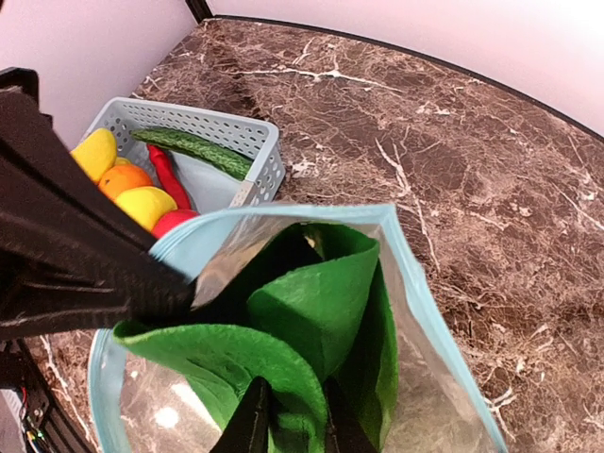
deeper of the spot at pixel column 129, row 428 and the spot at pixel column 176, row 263: The spot at pixel column 129, row 428.
deeper of the spot at pixel column 153, row 33 and the spot at pixel column 69, row 366: The spot at pixel column 153, row 33.
deeper of the spot at pixel column 69, row 360 and the spot at pixel column 366, row 49: The spot at pixel column 366, row 49.
camera depth of the spot at pixel column 131, row 193: 317 mm.
the spot at pixel column 176, row 263–the spot at pixel column 131, row 193 distance: 288 mm.
point-to-point distance the spot at pixel column 129, row 428–the spot at pixel column 366, row 49: 607 mm.
